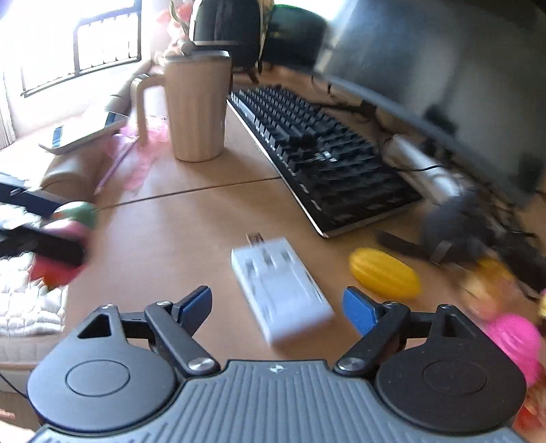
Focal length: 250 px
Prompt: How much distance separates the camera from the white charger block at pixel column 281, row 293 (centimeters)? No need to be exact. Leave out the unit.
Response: 17

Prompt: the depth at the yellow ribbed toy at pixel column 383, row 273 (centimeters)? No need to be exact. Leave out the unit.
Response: 20

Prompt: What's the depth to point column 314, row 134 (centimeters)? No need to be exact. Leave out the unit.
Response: 35

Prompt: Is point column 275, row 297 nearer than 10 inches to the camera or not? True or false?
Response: True.

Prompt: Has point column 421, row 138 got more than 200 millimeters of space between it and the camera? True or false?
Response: True.

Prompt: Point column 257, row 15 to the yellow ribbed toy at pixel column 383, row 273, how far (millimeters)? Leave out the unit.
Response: 689

